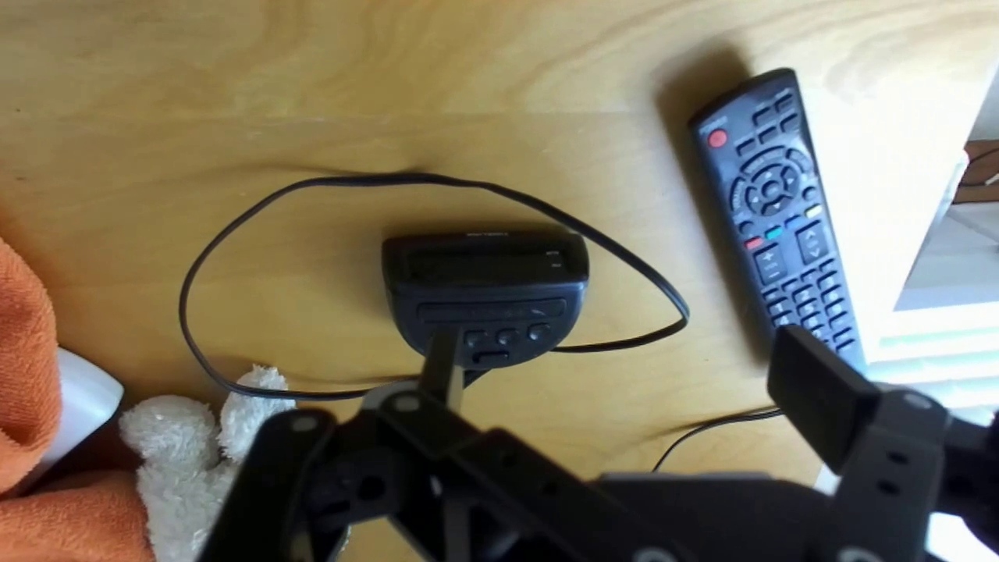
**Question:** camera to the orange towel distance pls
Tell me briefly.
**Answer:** Depth: 26.0 cm.

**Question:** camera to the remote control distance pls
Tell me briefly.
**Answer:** Depth: 25.8 cm.

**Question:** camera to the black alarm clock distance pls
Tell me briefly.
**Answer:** Depth: 26.5 cm.

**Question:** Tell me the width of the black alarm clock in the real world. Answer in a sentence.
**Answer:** My estimate is 9.1 cm.

